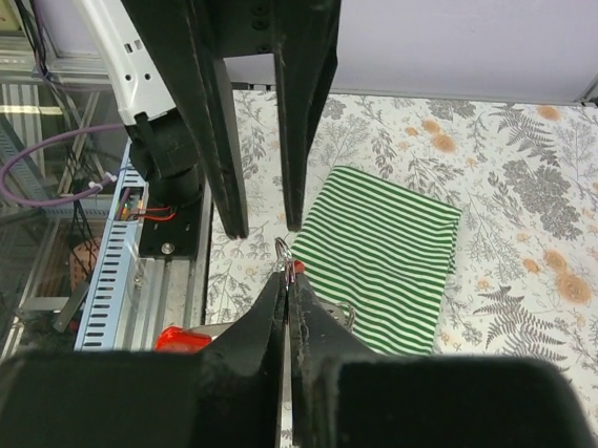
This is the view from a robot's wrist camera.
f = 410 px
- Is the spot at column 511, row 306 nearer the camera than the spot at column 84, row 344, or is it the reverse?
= spot at column 84, row 344
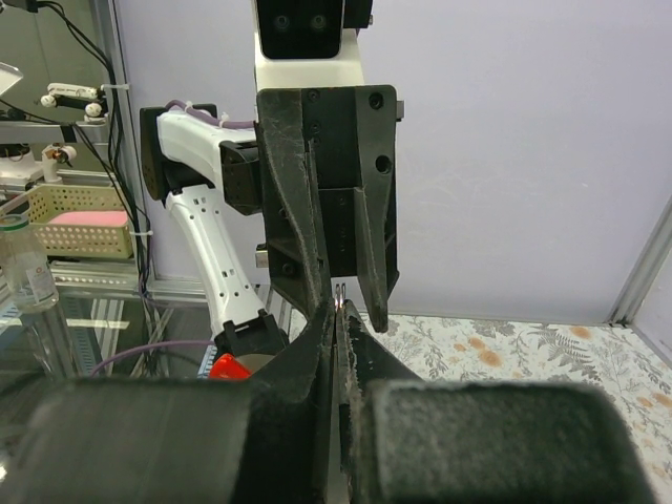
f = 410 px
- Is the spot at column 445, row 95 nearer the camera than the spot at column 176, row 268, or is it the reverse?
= spot at column 445, row 95
